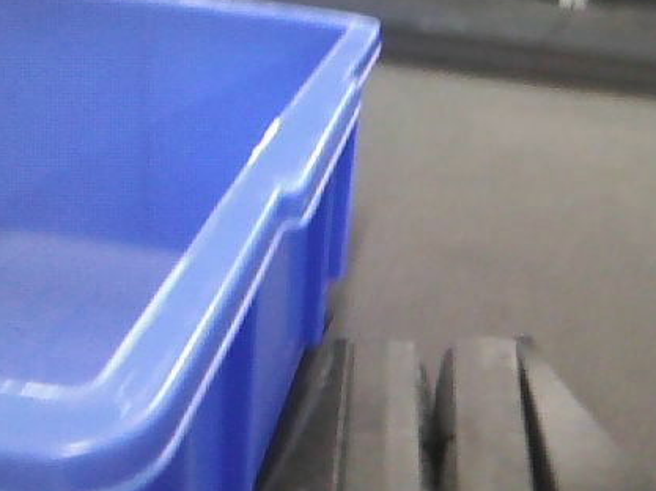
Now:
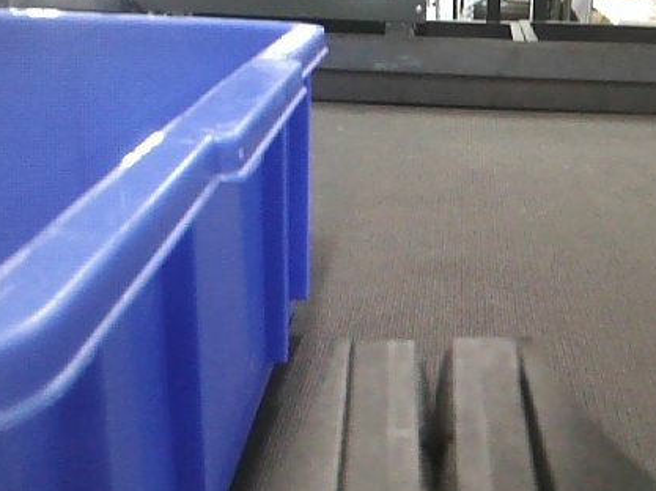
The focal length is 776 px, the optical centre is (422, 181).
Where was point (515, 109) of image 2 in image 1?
[553, 80]
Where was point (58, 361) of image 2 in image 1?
[167, 437]
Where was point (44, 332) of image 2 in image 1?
[159, 418]
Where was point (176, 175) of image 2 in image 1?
[253, 238]
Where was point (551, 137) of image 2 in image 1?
[586, 116]
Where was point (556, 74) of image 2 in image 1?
[598, 49]
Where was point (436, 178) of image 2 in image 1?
[470, 153]
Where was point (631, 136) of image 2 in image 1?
out of view
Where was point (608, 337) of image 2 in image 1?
[615, 341]
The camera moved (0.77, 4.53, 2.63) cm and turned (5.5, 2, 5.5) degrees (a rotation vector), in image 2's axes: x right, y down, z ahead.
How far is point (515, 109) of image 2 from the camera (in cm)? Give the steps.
Match in image 1: (553, 80)
Lens distortion: small
Without the rotation = (553, 80) rotated by (-5.5, -2, -5.5) degrees = (518, 145)
Disparity in y = 145 − 109 = 36 px
Pixels from centre = 145 − 181 = -36 px
Depth = (focal length × move down − pixels from centre × move ahead) ÷ disparity = (776 × 4.53 − (-36) × 2.63) ÷ 36 = (3515.28 − (-94.68)) ÷ 36 = 3609.96 ÷ 36 = 100.3 cm
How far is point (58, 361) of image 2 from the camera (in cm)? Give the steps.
Match in image 1: (167, 437)
Lens distortion: small
Without the rotation = (167, 437) rotated by (-5.5, -2, -5.5) degrees = (157, 552)
Disparity in y = 552 − 361 = 191 px
Pixels from centre = 552 − 181 = 371 px
Depth = (focal length × move down − pixels from centre × move ahead) ÷ disparity = (776 × 4.53 − 371 × 2.63) ÷ 191 = (3515.28 − 975.73) ÷ 191 = 2539.55 ÷ 191 = 13.3 cm
